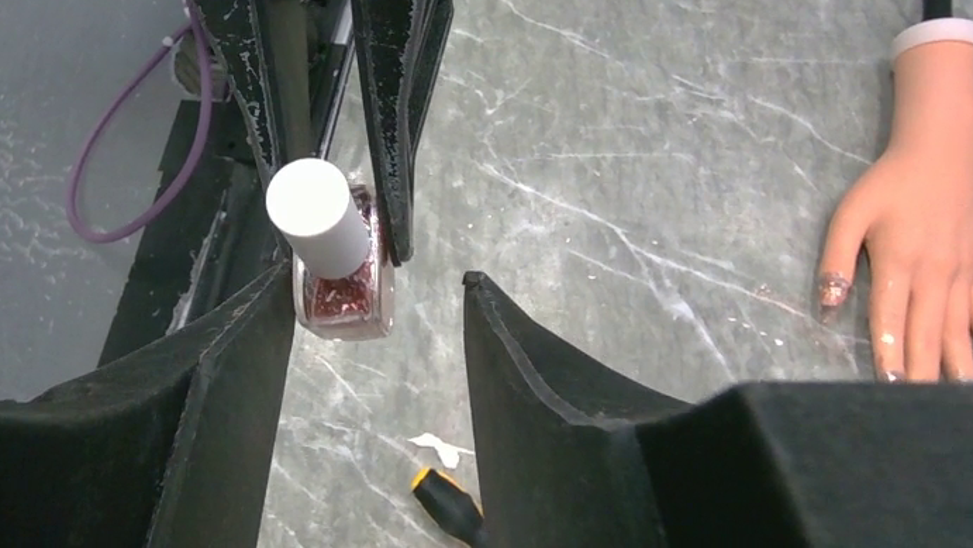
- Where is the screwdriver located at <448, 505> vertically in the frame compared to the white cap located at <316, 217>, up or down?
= down
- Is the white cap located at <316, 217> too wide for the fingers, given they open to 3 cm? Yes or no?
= no
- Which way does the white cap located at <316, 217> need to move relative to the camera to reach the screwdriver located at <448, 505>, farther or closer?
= farther
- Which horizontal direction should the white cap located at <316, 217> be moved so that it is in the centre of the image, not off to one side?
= right
